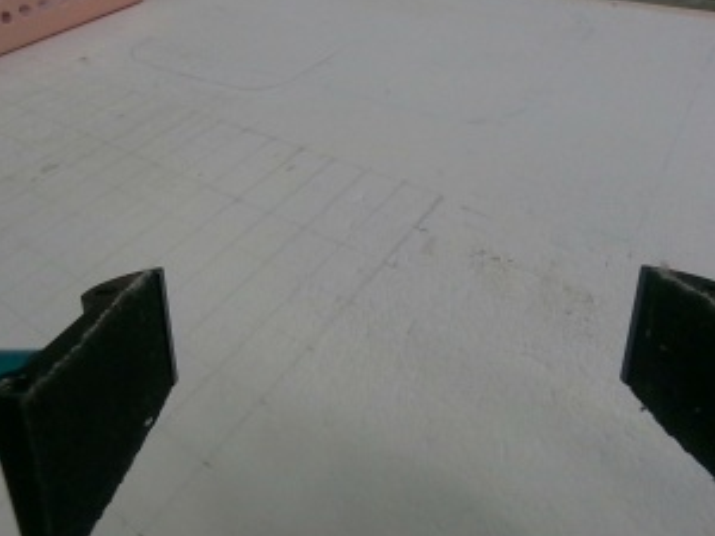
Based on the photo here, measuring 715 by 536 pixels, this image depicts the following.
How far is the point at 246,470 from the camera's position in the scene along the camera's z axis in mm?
144

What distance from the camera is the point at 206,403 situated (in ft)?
0.53

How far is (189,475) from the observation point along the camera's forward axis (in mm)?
144

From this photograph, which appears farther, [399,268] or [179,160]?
[179,160]

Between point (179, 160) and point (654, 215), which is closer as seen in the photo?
point (654, 215)

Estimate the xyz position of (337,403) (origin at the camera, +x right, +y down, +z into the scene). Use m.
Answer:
(-0.006, 0.041, 0.158)

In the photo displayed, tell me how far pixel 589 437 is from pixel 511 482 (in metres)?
0.03

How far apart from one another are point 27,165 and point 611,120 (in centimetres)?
30.2

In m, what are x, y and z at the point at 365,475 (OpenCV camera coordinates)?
(0.002, 0.057, 0.142)

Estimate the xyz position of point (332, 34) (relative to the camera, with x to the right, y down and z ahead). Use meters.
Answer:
(-0.018, -0.165, 0.366)

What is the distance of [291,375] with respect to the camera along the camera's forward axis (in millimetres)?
166

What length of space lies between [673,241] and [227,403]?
174 millimetres

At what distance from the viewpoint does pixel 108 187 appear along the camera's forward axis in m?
0.25

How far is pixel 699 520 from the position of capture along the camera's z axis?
13.0cm

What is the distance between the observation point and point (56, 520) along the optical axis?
60 millimetres

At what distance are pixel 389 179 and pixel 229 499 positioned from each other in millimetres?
152

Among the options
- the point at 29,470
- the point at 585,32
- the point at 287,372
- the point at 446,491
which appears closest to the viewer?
the point at 29,470

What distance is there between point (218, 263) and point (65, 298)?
0.195ft

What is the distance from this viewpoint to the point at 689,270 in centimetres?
19.0

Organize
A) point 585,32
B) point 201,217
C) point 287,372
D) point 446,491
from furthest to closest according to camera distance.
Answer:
point 585,32 > point 201,217 > point 287,372 > point 446,491

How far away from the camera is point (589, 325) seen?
6.85 inches

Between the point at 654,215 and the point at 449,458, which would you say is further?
the point at 654,215

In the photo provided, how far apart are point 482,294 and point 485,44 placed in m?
0.22
